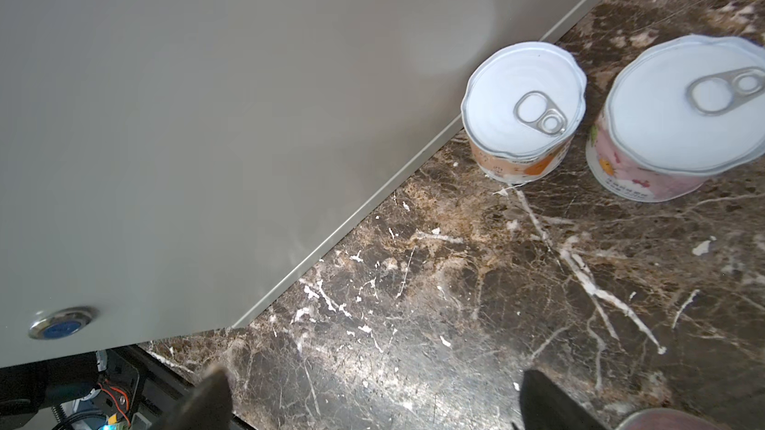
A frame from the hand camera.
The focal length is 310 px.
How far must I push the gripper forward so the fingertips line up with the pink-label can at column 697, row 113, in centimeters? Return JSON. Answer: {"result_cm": 10.5}
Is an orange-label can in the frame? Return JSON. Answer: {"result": true}
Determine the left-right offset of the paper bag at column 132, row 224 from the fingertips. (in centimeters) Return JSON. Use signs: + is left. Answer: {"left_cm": null}
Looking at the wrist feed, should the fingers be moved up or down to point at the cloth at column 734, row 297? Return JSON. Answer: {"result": null}
